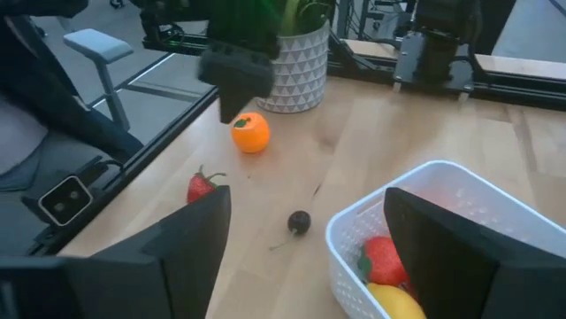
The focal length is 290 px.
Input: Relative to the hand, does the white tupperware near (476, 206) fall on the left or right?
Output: I'd say right.
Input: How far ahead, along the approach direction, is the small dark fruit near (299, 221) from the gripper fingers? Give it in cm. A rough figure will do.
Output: 16 cm or so.
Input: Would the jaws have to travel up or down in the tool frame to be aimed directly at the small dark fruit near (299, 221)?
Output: Go down.
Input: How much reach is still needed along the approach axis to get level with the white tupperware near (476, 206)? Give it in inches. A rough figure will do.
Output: The white tupperware near (476, 206): 5 in.
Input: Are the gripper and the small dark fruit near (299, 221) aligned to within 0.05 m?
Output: no
